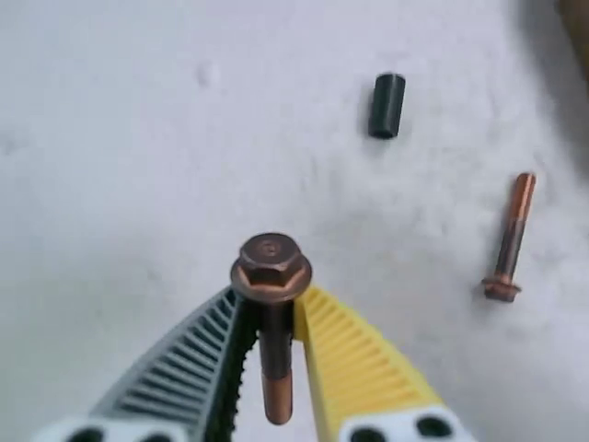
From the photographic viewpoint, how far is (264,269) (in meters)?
0.103

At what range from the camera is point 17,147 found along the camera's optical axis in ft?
0.934

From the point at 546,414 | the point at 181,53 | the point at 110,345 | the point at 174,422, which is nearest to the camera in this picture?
the point at 174,422

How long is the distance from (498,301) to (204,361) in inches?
7.91

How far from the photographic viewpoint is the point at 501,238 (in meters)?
0.244

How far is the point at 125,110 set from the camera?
0.922 ft

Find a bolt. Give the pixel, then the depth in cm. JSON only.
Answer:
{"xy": [269, 304], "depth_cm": 10.7}

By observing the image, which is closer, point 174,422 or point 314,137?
point 174,422

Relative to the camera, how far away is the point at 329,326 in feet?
0.333

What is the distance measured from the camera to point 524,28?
0.859ft

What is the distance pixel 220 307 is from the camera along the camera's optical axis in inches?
4.32

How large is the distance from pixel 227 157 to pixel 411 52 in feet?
0.445

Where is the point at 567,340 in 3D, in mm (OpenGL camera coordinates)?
(151, -65, -231)

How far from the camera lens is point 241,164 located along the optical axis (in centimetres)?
26.7

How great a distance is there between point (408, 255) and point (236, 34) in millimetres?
184

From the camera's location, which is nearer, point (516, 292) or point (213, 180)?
point (516, 292)

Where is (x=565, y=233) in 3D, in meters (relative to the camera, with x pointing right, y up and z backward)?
(0.156, -0.006, -0.241)

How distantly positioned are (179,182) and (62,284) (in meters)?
0.097
